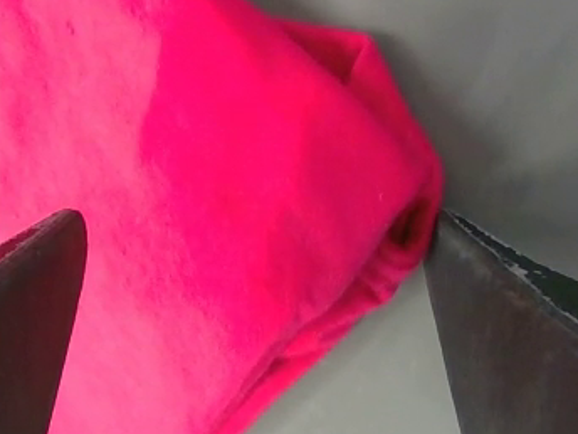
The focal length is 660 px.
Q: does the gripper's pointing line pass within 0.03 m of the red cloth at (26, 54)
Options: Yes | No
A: No
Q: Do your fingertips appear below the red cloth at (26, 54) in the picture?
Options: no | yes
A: yes
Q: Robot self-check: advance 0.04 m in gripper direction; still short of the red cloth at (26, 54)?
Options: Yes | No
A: Yes
